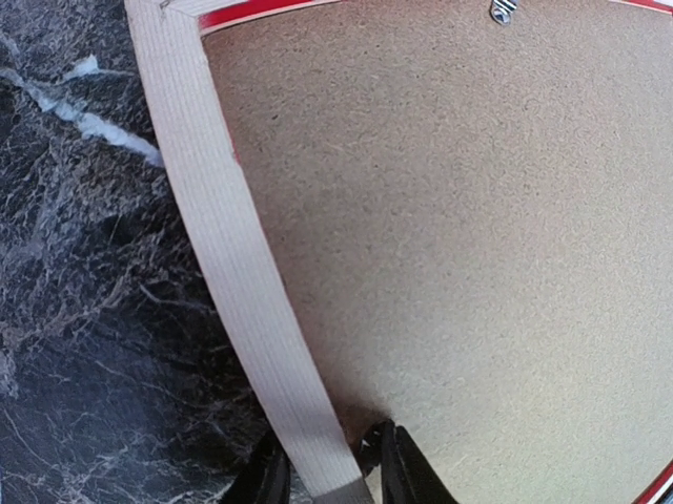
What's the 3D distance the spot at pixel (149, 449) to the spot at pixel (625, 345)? about 18.7 centimeters
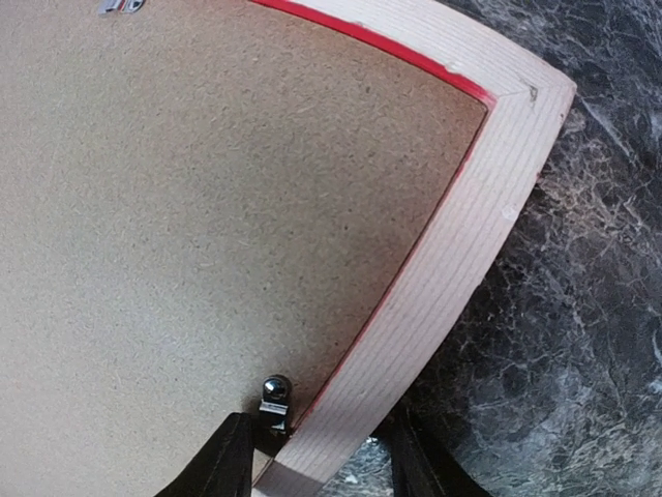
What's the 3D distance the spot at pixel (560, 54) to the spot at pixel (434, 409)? about 11.2 centimeters
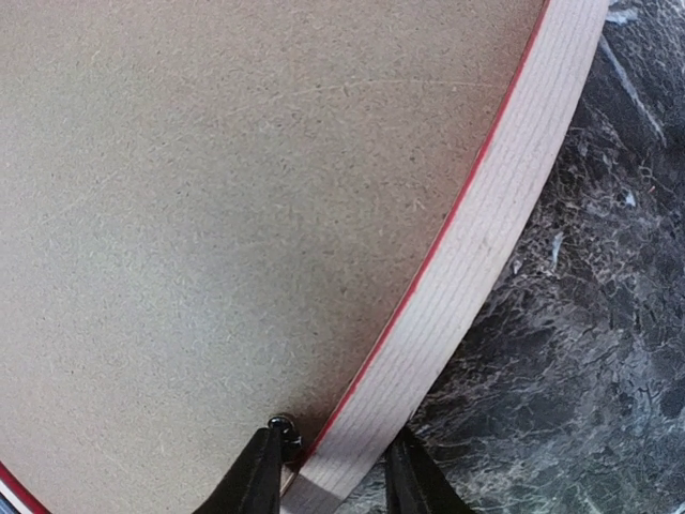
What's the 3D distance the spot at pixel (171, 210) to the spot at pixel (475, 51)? about 9.4 centimeters
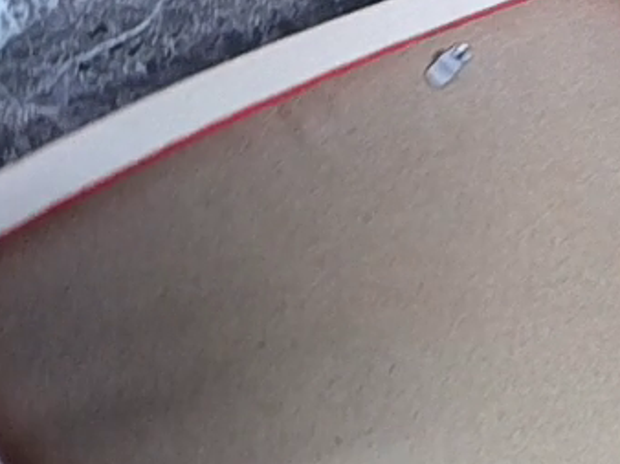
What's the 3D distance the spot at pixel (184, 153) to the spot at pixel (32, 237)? about 5.2 centimeters
